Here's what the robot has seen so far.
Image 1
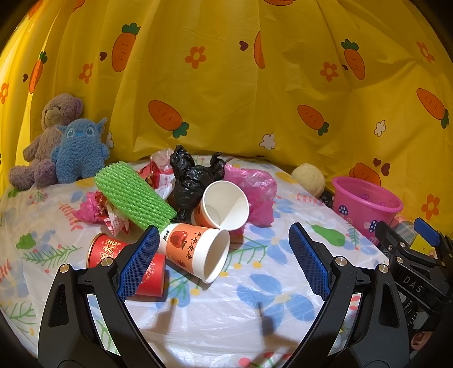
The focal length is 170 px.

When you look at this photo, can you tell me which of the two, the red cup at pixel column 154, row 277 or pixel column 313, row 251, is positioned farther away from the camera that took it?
red cup at pixel column 154, row 277

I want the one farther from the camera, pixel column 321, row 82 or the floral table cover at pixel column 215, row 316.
pixel column 321, row 82

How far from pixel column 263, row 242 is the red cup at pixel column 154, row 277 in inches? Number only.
7.5

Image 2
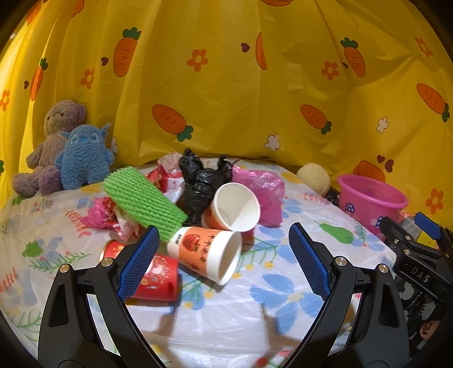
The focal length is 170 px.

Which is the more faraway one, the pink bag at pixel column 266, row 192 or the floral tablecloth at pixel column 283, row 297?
pink bag

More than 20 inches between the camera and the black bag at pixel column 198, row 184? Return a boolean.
false

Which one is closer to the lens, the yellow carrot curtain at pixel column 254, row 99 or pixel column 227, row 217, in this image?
pixel column 227, row 217

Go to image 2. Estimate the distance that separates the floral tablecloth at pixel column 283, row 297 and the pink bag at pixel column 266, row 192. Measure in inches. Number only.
6.9

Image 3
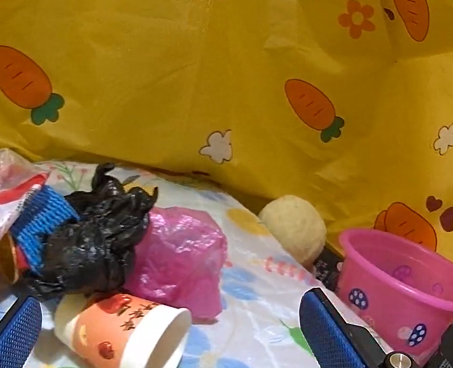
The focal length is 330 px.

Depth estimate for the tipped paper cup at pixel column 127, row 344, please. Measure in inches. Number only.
6.7

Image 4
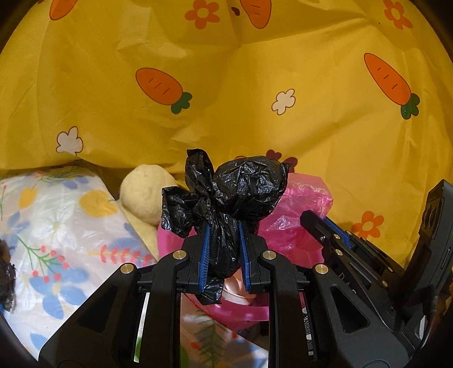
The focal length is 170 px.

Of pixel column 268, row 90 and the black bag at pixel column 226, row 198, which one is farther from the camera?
pixel column 268, row 90

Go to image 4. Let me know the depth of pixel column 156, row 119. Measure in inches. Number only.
16.3

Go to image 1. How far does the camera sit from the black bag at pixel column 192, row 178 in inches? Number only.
9.3

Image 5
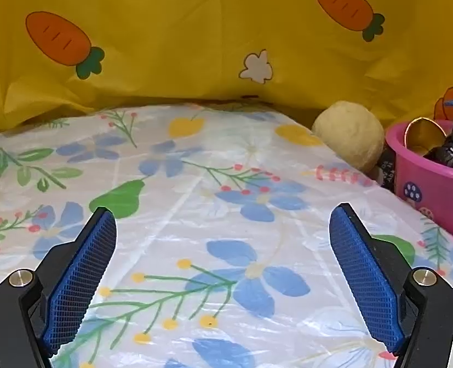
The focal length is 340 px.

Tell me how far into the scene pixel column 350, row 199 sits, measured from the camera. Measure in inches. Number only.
15.4

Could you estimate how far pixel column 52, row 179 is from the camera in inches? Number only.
16.0

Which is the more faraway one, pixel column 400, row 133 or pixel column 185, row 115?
pixel column 185, row 115

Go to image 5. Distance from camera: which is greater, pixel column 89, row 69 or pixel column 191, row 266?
pixel column 89, row 69

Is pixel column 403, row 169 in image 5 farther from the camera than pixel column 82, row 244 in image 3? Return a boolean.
true

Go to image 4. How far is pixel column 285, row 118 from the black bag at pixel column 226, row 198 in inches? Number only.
12.3

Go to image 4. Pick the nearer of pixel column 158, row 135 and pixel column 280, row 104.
pixel column 280, row 104

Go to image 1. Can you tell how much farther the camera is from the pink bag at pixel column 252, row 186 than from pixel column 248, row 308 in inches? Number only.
5.0

